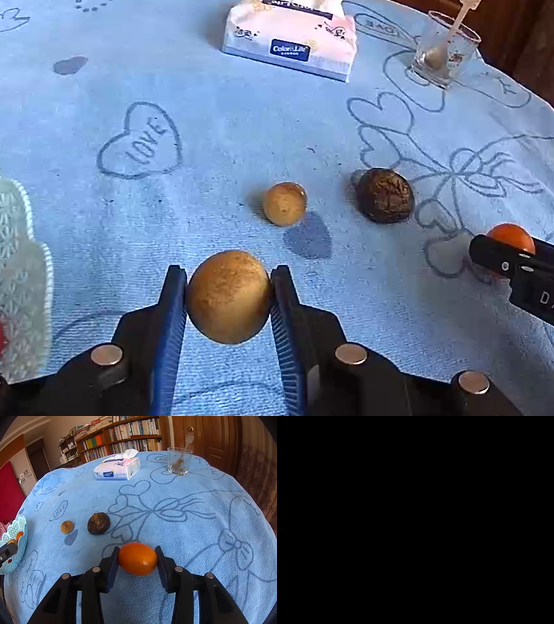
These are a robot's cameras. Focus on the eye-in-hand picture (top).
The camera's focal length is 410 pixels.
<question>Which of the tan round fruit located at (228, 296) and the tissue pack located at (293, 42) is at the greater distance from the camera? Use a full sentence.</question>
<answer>Of the two, the tan round fruit located at (228, 296) and the tissue pack located at (293, 42), the farther is the tissue pack.</answer>
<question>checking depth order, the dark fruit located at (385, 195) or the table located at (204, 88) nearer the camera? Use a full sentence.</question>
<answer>Out of the dark fruit located at (385, 195) and the table located at (204, 88), closest to the camera is the dark fruit.</answer>
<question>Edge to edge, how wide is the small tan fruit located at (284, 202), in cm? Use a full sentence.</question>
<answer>The breadth of the small tan fruit located at (284, 202) is about 2.7 cm.</answer>
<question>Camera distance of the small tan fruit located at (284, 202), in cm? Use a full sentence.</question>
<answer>The estimated depth of the small tan fruit located at (284, 202) from the camera is 23.1 cm.</answer>
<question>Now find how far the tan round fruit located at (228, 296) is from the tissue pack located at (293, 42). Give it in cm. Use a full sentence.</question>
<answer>The distance from the tissue pack located at (293, 42) to the tan round fruit located at (228, 296) is 31.1 cm.</answer>
